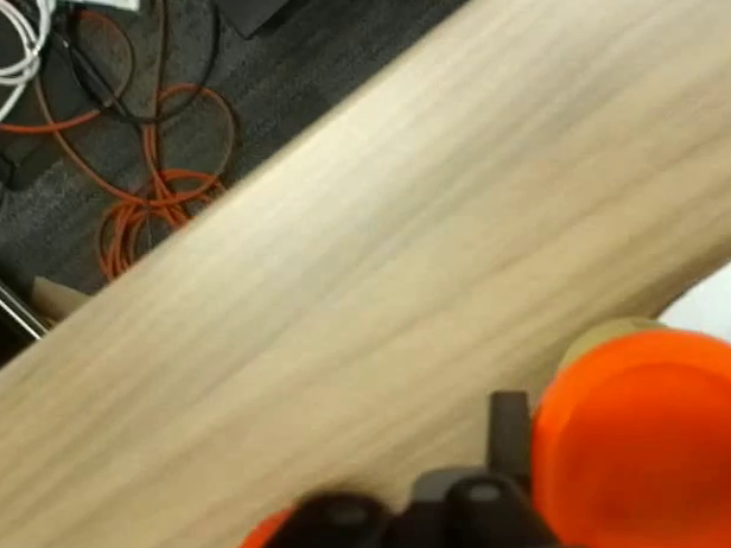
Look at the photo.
How far away from the viewer does pixel (x=167, y=483) sit? No need to be exact. Tell me briefly.

It's about 291 millimeters away.

Pixel (x=357, y=292) vs pixel (x=33, y=19), which is nearer the lens? Tell me briefly.

The closer one is pixel (x=357, y=292).

Which is at a greater distance from the camera, pixel (x=44, y=529) or pixel (x=526, y=112)? Tell me briefly.

Pixel (x=44, y=529) sits farther back.

What depth does the camera see pixel (x=272, y=103) at? No need to be exact. Tell me briefly.

Estimated at 1369 millimeters.

What's the straight distance from pixel (x=272, y=103) over to pixel (x=167, y=483)? No need to be exact. Tell me briefly.

Estimated: 1127 millimeters.

How far is pixel (x=16, y=497) from where the picture was taken? No need to be exact. Tell me briefly.

Roughly 302 millimeters from the viewpoint.

